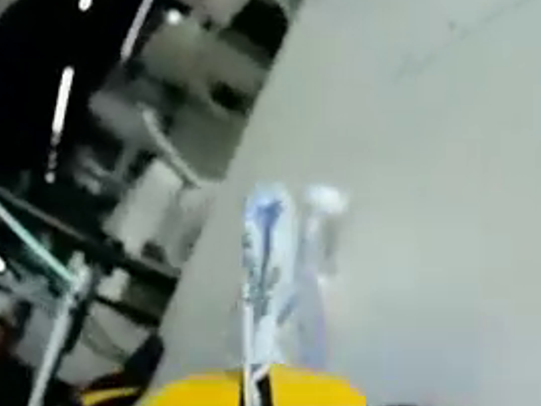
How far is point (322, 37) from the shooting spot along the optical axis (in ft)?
2.305

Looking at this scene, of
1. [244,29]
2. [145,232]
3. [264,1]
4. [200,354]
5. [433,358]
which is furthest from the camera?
[244,29]

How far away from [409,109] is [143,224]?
1.775 m

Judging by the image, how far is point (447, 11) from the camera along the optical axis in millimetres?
370

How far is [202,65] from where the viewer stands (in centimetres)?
424.9

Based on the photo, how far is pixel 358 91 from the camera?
46.9 centimetres

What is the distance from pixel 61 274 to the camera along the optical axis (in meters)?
0.590

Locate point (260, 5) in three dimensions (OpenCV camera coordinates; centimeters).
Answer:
(-6.4, -155.7, 310.1)

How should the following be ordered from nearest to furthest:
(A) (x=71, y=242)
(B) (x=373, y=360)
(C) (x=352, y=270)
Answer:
1. (B) (x=373, y=360)
2. (C) (x=352, y=270)
3. (A) (x=71, y=242)

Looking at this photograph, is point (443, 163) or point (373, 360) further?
point (443, 163)

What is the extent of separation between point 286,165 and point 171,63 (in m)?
4.157

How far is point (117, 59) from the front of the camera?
14.682 ft

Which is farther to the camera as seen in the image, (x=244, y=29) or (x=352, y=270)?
(x=244, y=29)

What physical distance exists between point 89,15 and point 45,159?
1.793 metres

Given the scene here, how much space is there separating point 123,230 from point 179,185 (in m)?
0.354

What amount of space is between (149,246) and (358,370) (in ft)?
5.804

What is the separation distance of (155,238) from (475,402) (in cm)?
185.7

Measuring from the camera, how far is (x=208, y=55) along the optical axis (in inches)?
164.20

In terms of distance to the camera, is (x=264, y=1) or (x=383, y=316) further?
(x=264, y=1)

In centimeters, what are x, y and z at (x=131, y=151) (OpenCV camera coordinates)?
(-158.3, -57.9, 466.9)

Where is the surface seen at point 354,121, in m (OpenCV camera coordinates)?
(0.090, -0.086, 0.441)

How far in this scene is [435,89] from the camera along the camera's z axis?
0.333m

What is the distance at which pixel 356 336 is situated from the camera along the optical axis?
0.901 ft
